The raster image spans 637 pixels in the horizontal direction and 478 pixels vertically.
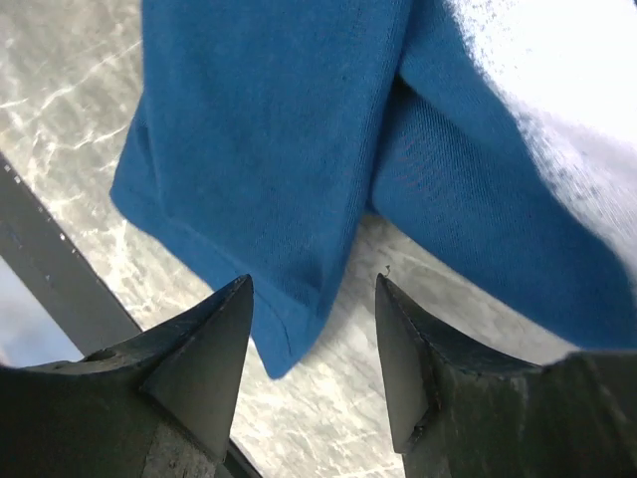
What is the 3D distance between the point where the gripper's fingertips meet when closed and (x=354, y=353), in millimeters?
56

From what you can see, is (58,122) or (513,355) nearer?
(513,355)

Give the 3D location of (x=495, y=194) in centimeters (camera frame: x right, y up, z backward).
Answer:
(4.4, 1.1, -10.2)

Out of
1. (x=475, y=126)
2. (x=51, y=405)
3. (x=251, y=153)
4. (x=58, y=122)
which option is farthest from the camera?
(x=58, y=122)

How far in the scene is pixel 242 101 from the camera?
129 mm

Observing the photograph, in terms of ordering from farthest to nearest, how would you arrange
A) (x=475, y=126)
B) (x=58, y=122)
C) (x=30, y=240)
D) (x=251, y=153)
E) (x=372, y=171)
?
(x=30, y=240)
(x=58, y=122)
(x=251, y=153)
(x=372, y=171)
(x=475, y=126)

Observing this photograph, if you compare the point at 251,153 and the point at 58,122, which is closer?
the point at 251,153

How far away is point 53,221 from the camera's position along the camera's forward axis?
11.20 inches

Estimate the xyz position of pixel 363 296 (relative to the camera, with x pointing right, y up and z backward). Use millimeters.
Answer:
(16, -25, -169)

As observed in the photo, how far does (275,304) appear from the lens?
7.18 inches

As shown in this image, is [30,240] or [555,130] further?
[30,240]

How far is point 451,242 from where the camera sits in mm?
112

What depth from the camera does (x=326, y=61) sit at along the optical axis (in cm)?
10.8

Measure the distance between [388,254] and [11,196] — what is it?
0.307 metres

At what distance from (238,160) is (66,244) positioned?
0.722 ft

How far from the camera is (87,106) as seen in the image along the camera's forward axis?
209mm

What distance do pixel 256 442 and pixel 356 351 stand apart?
142mm

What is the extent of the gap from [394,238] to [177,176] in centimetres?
9.1

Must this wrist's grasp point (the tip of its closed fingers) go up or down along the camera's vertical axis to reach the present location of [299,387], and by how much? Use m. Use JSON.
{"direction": "down", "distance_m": 0.067}

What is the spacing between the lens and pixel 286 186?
0.137m

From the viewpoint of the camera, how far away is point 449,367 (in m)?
0.066

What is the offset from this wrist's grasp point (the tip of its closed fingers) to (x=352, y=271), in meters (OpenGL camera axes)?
(0.017, 0.004, -0.017)

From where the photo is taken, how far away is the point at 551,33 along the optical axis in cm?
9.6

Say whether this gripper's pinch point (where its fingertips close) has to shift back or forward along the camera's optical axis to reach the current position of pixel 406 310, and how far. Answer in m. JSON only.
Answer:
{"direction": "back", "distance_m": 0.043}

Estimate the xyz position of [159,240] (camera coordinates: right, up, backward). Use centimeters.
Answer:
(-9.0, -0.2, -21.2)

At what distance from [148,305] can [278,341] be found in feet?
0.404

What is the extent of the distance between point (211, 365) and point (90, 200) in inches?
7.96
